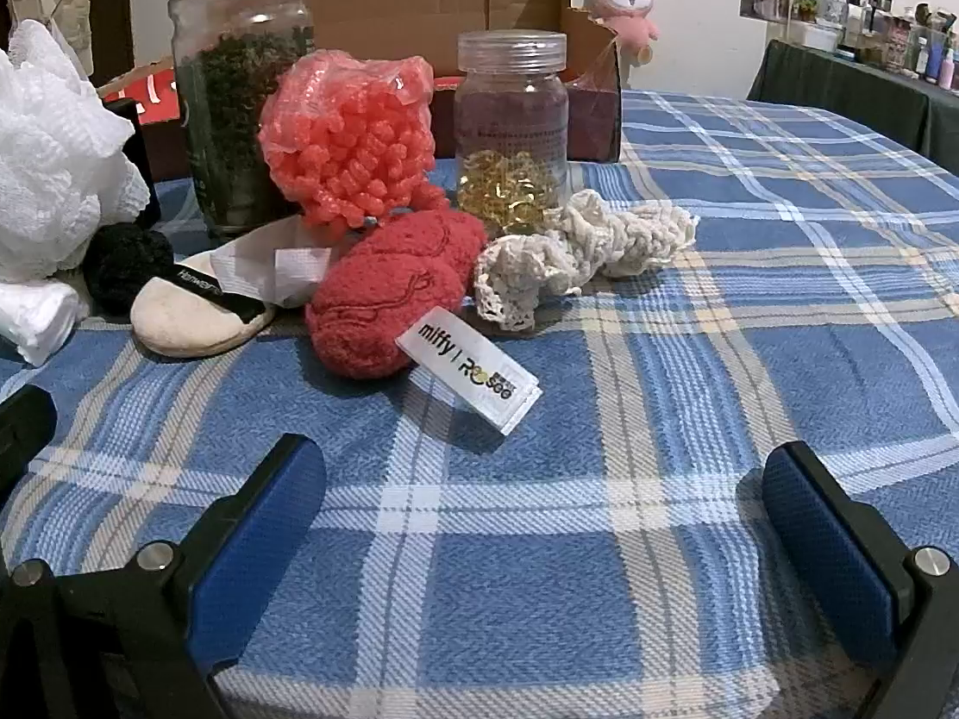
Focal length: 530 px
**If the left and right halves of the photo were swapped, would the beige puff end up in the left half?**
No

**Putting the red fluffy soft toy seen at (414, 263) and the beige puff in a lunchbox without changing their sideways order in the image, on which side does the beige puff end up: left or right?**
Left

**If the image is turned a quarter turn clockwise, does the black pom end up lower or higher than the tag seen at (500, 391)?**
Higher

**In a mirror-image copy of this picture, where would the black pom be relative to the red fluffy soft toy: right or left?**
Right

